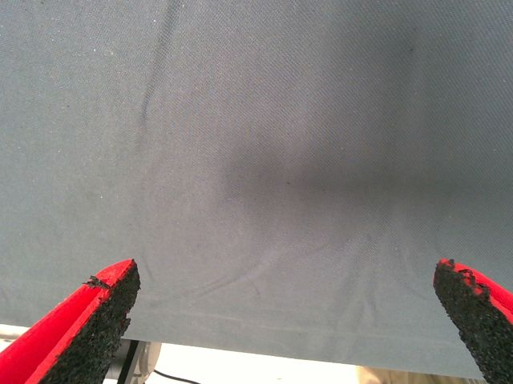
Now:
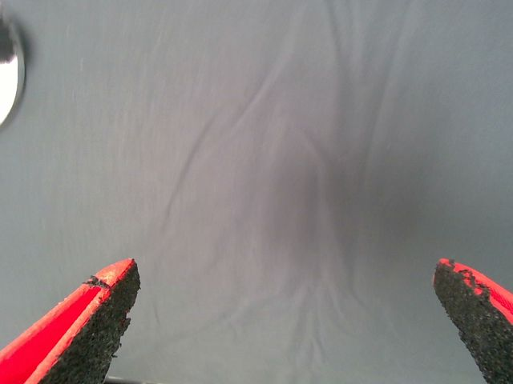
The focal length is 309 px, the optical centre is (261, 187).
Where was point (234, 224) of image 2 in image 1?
[259, 139]
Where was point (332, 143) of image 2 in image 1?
out of view
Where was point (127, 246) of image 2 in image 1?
[86, 175]
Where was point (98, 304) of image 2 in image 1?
on the gripper
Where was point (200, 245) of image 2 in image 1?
[204, 173]
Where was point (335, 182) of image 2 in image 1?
[454, 59]
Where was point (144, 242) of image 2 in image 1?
[113, 169]
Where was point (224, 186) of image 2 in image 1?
[241, 69]
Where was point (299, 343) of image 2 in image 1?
[346, 305]
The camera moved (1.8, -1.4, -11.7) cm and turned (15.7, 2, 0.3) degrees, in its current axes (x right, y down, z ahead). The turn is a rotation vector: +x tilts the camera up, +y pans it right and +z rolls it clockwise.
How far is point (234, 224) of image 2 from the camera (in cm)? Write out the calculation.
In image 1: (259, 139)
Lens distortion: small
With the camera's turn undone = (259, 139) rotated by (-15.7, -2, -0.3) degrees = (248, 224)
Parallax in x = 248 - 234 = 14 px
Pixels from centre = 248 - 261 = -13 px
Depth = (focal length * move right - pixels from centre * move ahead) / parallax = (309 * 1.8 - (-13) * (-11.7)) / 14 = (556.2 - 152.1) / 14 = 404.1 / 14 = 28.9 cm
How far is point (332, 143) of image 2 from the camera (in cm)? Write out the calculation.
In image 1: out of view, so can't triangulate
Depth by eye: about 25.9 cm
